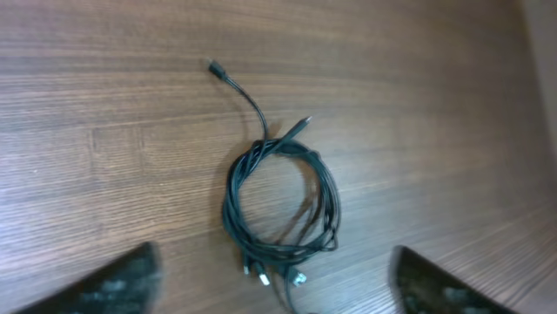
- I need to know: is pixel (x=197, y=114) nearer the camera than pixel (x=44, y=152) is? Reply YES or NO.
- NO
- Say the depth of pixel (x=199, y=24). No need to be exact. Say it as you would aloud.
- eleven inches
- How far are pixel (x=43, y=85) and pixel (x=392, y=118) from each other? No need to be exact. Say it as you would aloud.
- sixteen inches
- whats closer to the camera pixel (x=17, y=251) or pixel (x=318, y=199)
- pixel (x=17, y=251)
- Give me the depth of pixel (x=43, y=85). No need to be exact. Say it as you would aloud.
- eight inches
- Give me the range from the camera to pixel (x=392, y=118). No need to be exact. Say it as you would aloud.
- sixteen inches
